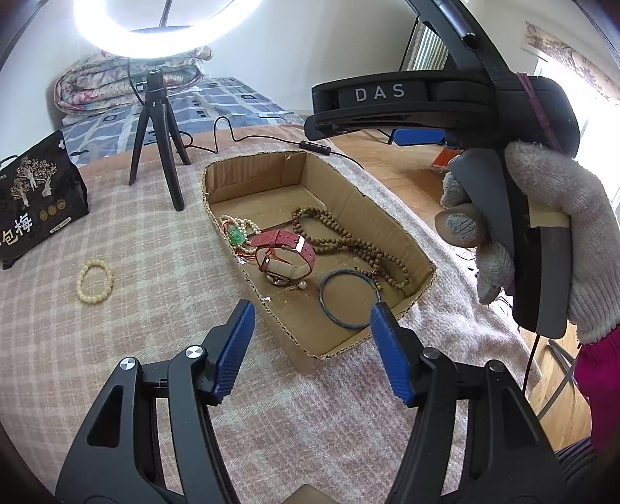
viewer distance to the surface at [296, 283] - 10 inches
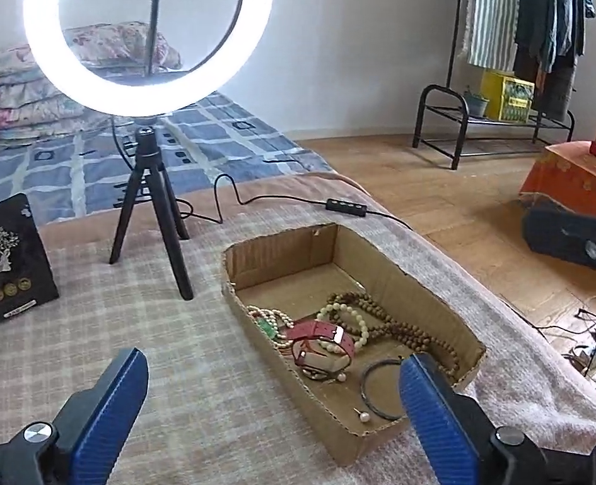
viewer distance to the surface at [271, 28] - 64 inches
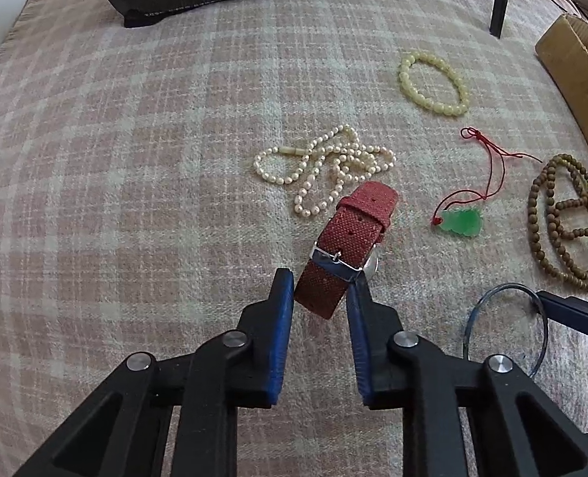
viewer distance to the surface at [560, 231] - 7 inches
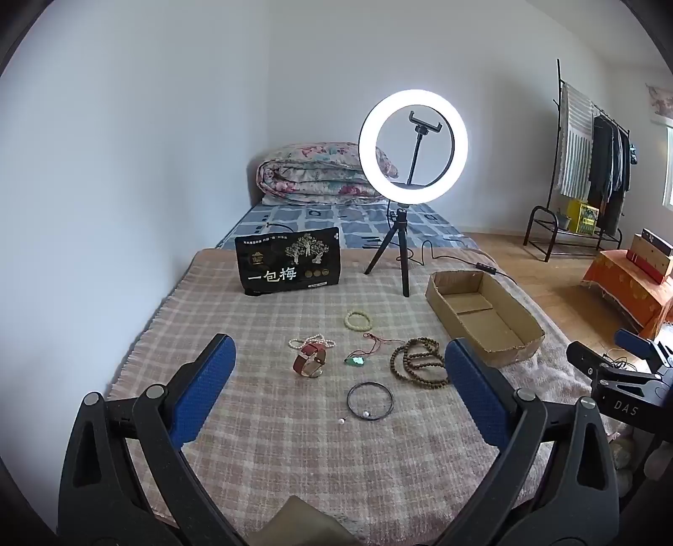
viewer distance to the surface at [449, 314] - 18 inches
